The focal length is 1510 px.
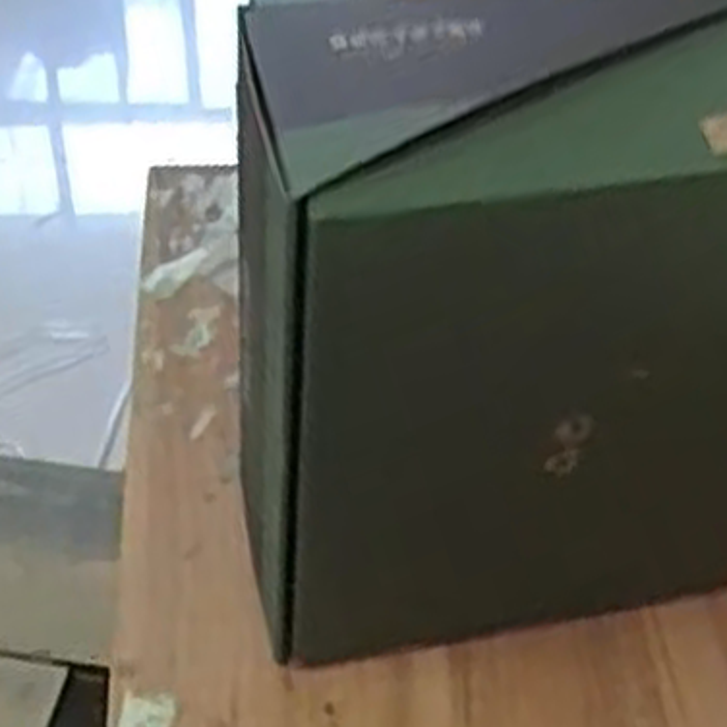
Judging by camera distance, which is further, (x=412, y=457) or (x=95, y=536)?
(x=95, y=536)

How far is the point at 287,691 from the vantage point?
79.0cm

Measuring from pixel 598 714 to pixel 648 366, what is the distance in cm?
21.2

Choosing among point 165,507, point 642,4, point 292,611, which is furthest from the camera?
point 165,507

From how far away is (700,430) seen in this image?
706mm

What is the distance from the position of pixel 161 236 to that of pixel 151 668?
374mm

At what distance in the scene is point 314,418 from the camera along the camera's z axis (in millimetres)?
671

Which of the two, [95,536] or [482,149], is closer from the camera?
[482,149]

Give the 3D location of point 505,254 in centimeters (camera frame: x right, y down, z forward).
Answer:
(5.6, -4.3, 59.3)

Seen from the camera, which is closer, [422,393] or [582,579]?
[422,393]

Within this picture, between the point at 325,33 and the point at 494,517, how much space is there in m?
0.249

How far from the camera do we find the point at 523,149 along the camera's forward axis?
584 mm

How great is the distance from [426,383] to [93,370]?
1.383m

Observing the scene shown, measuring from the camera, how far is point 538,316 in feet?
2.067

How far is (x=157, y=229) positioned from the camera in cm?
108.7

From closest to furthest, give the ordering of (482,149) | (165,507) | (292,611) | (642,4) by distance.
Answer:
(482,149)
(642,4)
(292,611)
(165,507)

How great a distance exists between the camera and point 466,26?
0.636 meters

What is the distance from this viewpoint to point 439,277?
600 millimetres

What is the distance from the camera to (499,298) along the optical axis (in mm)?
616

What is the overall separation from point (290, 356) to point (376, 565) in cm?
15.4

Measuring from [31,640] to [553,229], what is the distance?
108.8 cm

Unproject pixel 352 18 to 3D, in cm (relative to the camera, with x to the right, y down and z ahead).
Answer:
(-0.4, -14.6, 63.5)

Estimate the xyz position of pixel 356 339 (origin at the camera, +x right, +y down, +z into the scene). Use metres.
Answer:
(-0.003, -0.010, 0.627)
